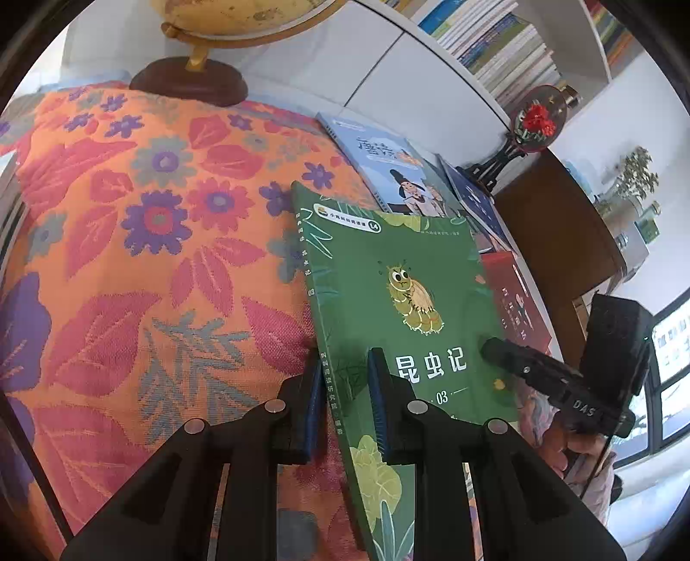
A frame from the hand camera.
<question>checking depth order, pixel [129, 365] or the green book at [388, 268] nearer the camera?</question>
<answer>Pixel [129, 365].</answer>
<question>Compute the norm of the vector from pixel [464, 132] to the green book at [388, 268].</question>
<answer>My estimate is 47.7 cm.</answer>
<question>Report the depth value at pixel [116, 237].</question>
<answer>Close to 9.0 cm.</answer>
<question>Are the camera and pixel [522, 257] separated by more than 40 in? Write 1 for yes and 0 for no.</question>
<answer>0</answer>
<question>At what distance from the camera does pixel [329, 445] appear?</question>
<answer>Pixel [329, 445] sits about 10.4 cm away.</answer>
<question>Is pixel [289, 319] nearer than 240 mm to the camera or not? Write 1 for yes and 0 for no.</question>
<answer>1</answer>
